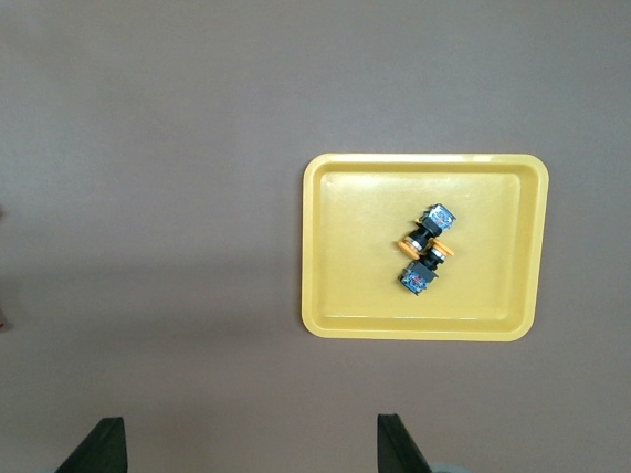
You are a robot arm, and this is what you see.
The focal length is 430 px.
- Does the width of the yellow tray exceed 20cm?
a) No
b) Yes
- b
